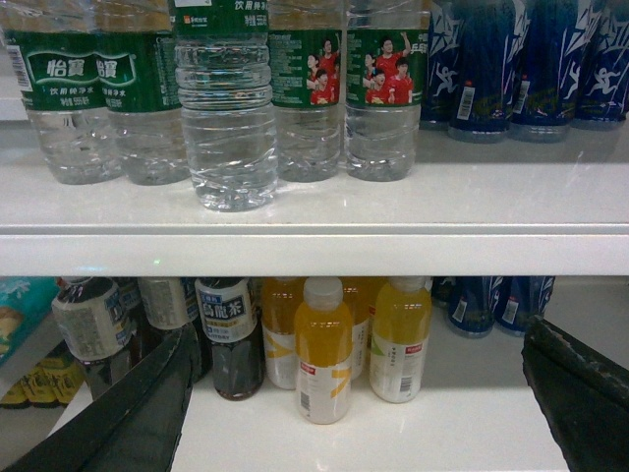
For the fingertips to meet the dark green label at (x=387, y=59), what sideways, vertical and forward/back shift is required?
3.6 centimeters right, 4.4 centimeters up and 24.4 centimeters forward in the hand's frame.
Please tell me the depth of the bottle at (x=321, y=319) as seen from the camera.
About 40.2 centimeters.
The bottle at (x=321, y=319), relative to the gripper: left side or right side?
The answer is left.
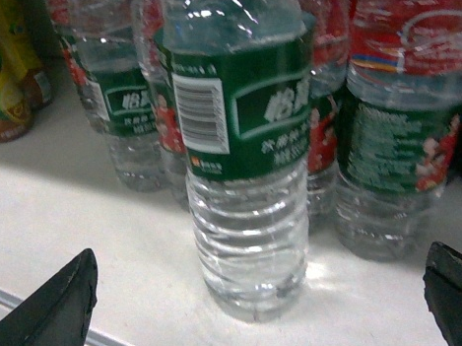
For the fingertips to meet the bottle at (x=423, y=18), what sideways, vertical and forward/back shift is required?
7.9 centimeters right, 4.2 centimeters up and 10.9 centimeters forward in the hand's frame.
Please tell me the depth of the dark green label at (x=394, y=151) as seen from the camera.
About 20.5 centimeters.
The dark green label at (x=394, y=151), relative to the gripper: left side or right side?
The answer is right.
